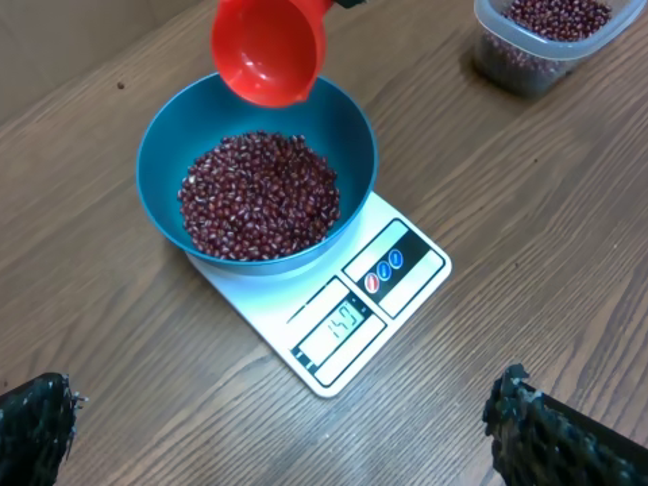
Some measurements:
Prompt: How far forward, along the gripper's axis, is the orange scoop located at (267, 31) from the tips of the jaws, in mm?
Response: About 193 millimetres.

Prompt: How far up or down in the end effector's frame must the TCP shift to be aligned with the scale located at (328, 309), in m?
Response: 0.120 metres down.

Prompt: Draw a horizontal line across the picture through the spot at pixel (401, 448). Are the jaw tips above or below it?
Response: Above.

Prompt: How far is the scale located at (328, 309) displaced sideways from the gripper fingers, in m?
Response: 0.032 metres right.

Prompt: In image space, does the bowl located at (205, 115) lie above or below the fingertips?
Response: Above.

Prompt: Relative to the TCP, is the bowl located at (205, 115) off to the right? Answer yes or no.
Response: No.

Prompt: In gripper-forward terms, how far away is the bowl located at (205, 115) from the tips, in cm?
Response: About 29.2 centimetres.

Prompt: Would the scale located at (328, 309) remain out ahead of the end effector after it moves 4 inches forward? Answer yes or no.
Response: Yes.

